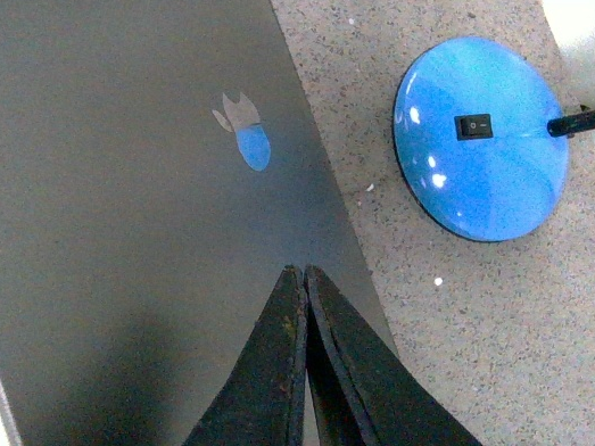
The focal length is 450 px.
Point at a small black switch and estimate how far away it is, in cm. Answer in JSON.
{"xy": [474, 126], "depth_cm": 27.1}
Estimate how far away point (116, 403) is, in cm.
9.4
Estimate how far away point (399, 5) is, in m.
0.314
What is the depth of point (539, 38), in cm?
35.5
